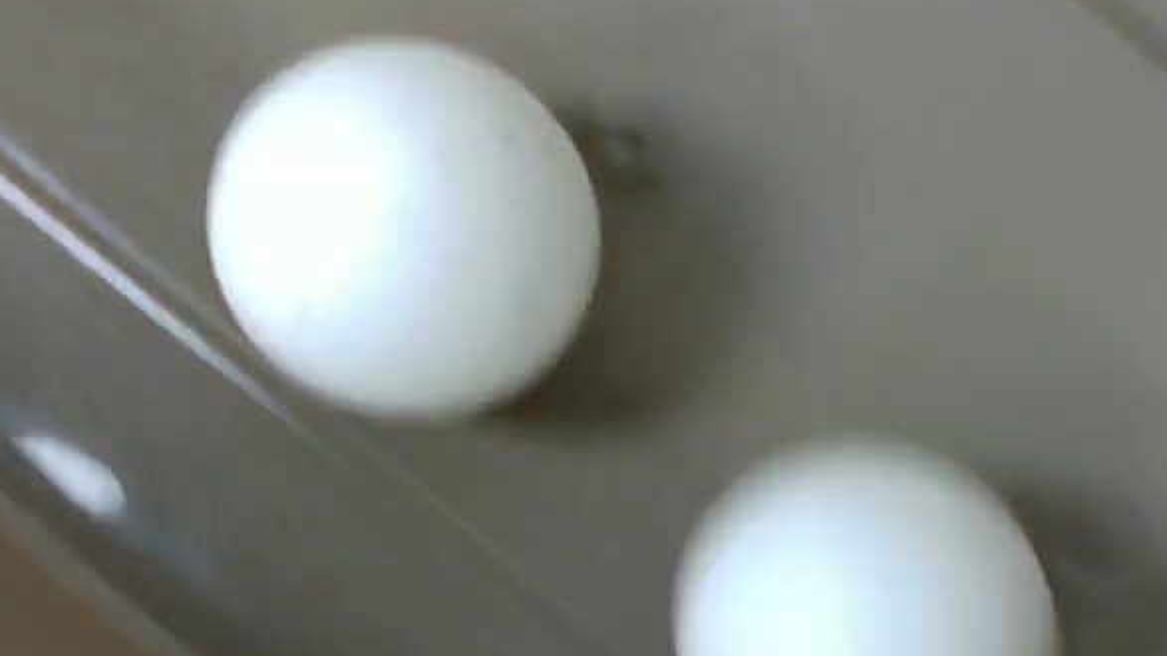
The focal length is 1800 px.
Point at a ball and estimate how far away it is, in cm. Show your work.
Pixel: (400, 181)
Opposite edges: (207, 228), (599, 228)
Apparent span = 599 − 207 = 392 px
Real span ≈ 3.9 cm
Distance = focal length × real span ÷ apparent span = 1800 × 3.9 ÷ 392 = 17.9 cm
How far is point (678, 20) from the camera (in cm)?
21.3
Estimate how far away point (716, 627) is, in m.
0.180
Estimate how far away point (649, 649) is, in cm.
21.2
